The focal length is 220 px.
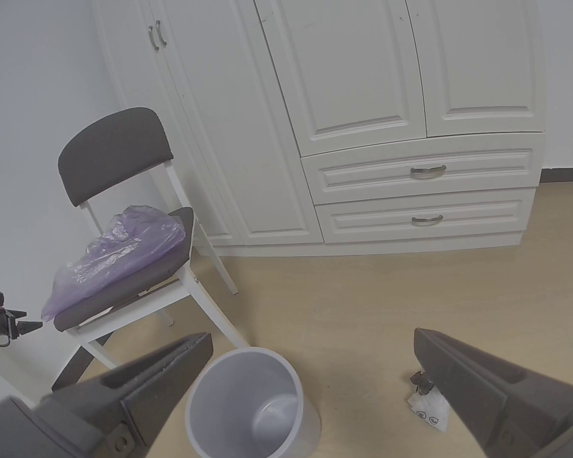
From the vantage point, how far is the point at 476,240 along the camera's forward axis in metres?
0.642

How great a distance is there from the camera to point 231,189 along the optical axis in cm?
89.3

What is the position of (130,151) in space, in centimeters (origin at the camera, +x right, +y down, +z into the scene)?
(-48.1, -23.3, 58.0)

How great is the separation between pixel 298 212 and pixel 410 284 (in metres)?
0.487

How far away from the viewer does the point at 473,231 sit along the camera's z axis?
2.033 feet

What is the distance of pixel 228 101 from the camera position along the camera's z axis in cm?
67.4

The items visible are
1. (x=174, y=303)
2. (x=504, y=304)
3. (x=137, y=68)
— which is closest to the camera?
(x=504, y=304)

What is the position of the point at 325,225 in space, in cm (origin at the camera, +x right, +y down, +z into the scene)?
(15.2, -1.3, 84.1)

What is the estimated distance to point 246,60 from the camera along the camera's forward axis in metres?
0.573

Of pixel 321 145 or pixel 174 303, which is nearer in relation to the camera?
pixel 321 145

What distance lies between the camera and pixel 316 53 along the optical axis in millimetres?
504

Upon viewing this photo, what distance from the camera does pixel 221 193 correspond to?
0.923 m

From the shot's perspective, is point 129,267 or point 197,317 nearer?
point 129,267

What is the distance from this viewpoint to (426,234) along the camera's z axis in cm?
70.4

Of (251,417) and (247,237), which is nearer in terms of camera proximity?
(251,417)

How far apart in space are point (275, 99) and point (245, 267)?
75.2 centimetres

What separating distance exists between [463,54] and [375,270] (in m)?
0.753

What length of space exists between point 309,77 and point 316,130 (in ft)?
0.528

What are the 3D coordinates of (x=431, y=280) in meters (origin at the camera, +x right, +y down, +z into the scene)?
(0.494, 0.179, 0.646)

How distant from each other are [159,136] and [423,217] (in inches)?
35.38

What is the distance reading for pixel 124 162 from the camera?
0.582 m

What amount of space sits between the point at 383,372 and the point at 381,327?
14.1 centimetres

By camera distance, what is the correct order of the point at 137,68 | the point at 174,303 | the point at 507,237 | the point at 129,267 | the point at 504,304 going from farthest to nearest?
the point at 174,303, the point at 137,68, the point at 507,237, the point at 504,304, the point at 129,267
